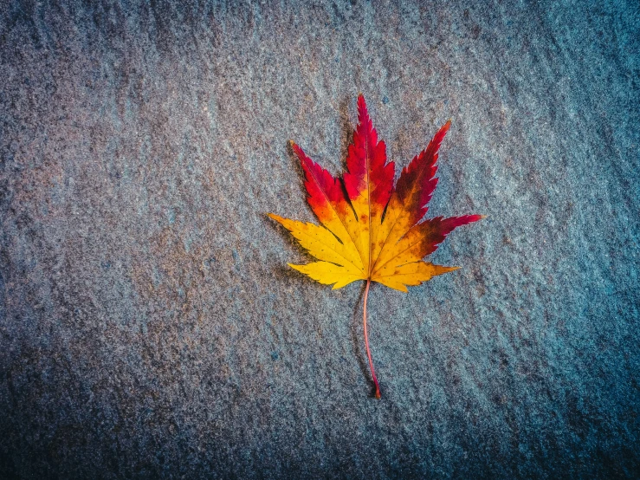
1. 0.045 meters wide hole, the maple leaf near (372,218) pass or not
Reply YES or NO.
NO.
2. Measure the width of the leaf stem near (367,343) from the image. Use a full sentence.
A gripper closing on the leaf stem near (367,343) needs an opening of about 0.001 meters.
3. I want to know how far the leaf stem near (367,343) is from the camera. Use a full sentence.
The leaf stem near (367,343) is at a depth of 0.155 meters.
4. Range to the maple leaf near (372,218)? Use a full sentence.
The estimated depth of the maple leaf near (372,218) from the camera is 0.148 meters.
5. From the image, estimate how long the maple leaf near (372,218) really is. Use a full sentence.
Measured end to end, the maple leaf near (372,218) is approximately 0.086 meters.
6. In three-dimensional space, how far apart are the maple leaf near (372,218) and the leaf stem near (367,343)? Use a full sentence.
Measured in 3D, the distance from the maple leaf near (372,218) to the leaf stem near (367,343) is 0.038 meters.
